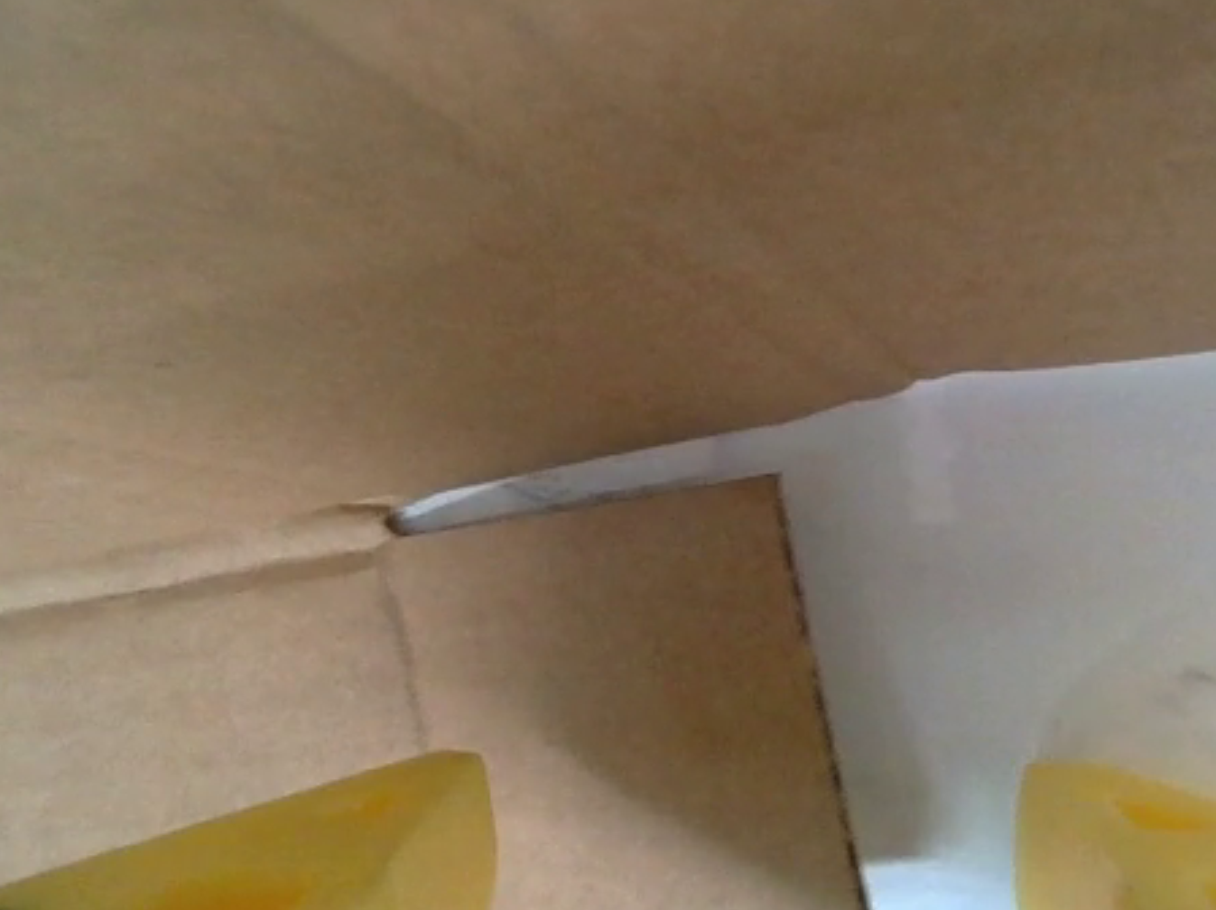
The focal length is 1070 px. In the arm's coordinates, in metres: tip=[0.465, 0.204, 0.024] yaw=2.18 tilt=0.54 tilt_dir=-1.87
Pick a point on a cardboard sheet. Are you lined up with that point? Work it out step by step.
Cardboard sheet: pixel (616, 654)
Spot straight below the gripper: (786, 777)
Error right in the picture ≈ -0.018 m
Error up in the picture ≈ 0.010 m
Picture right, in the arm's axes = (cos(yaw), sin(yaw)) = (cos(2.18), sin(2.18)) = (-0.572, 0.820)
Picture up, in the arm's axes = (-sin(yaw), cos(yaw)) = (-0.820, -0.572)
Move = error right × picture right + error up × picture up = -0.018 × (-0.572, 0.820) + 0.010 × (-0.820, -0.572) = (0.002, -0.020) m
Target = tip + move = (0.465, 0.204) + (0.002, -0.020) = (0.467, 0.184) m
Distance to move = √(0.002² + (-0.020)²) = 0.02010 m
Lined up (within 0.02 m)? 0.02010 ≥ 0.02, so no
